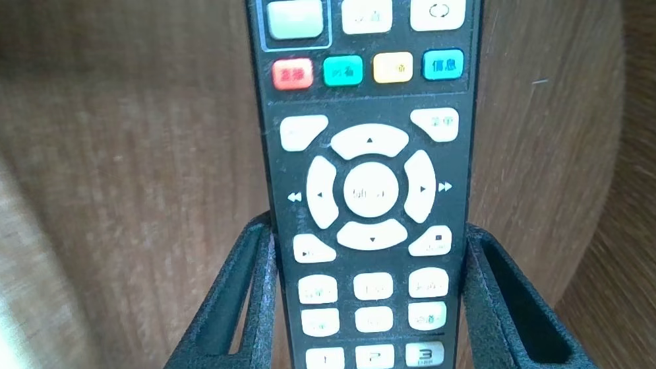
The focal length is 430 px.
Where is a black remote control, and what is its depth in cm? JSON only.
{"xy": [370, 191], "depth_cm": 10.2}
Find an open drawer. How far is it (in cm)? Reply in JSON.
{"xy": [144, 165], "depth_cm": 18.5}
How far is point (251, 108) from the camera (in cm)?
16.9
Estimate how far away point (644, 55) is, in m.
0.14
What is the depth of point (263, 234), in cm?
10.9
